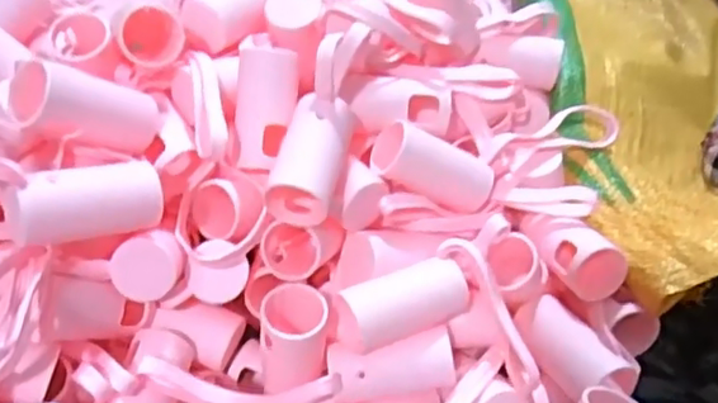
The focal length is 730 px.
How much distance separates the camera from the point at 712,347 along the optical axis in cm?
39.6

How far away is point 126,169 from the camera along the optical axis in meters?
0.331

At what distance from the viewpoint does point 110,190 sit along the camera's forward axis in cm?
32.1

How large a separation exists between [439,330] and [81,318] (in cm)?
16.8

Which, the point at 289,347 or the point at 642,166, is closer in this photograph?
the point at 289,347

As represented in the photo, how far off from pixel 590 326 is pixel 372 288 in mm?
122

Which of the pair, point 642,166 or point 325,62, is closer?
point 325,62

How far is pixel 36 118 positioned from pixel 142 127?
53 mm

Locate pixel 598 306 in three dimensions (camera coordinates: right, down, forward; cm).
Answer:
(12.5, 5.5, 38.3)

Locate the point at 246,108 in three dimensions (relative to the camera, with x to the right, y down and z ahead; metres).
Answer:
(-0.057, -0.047, 0.373)

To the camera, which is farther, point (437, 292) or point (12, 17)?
point (12, 17)

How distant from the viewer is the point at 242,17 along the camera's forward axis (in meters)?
0.396

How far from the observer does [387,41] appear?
0.397m

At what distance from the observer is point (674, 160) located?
46.5 centimetres

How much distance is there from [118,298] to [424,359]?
150 mm

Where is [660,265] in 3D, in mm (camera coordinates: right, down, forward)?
(150, 32, 364)

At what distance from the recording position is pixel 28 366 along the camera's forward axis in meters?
0.320

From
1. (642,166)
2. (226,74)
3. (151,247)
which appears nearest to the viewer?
(151,247)

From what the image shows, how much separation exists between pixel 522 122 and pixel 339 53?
0.157 m

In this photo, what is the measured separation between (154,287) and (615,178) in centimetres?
25.9

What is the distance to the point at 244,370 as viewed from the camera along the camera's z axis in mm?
393

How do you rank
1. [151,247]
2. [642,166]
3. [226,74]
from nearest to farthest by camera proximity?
[151,247]
[226,74]
[642,166]

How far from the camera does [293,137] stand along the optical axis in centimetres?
35.1
